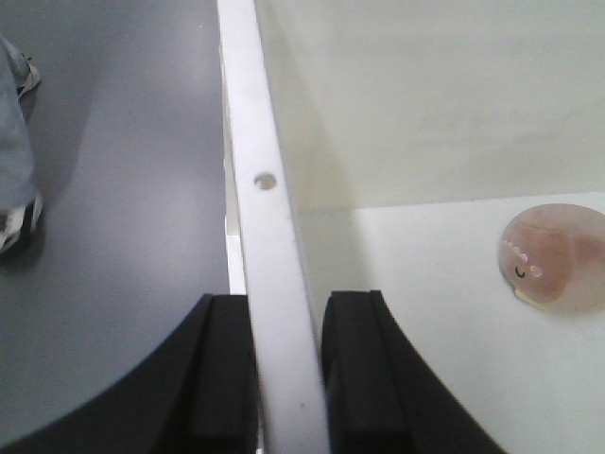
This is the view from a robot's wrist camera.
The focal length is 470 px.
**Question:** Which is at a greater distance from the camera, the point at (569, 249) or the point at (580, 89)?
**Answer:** The point at (569, 249).

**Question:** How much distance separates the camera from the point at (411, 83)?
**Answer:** 27.0 cm.

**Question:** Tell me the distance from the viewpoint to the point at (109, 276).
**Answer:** 100.8 cm.

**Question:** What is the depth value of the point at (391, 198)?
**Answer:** 36.1 cm.

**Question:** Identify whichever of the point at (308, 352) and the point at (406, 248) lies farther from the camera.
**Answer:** The point at (406, 248).

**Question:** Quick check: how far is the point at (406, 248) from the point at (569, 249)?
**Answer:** 12.8 cm.

